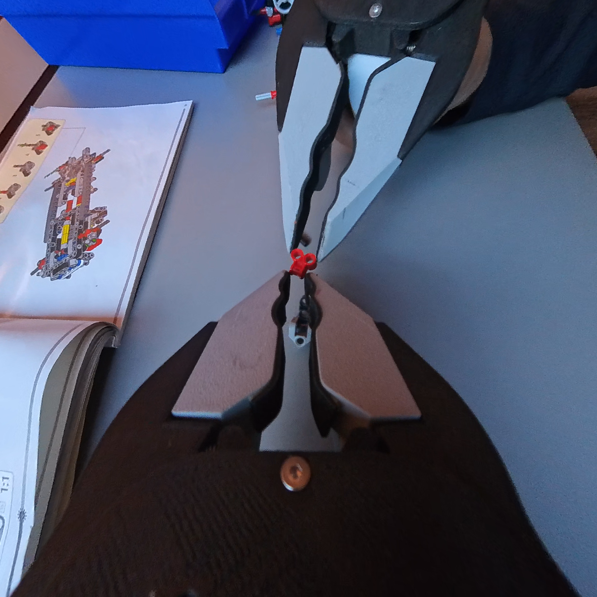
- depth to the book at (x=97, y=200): 23.3 centimetres
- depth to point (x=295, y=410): 15.5 centimetres
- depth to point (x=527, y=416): 14.3 centimetres
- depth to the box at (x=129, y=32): 27.8 centimetres
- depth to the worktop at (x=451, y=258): 18.3 centimetres
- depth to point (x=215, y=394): 6.9 centimetres
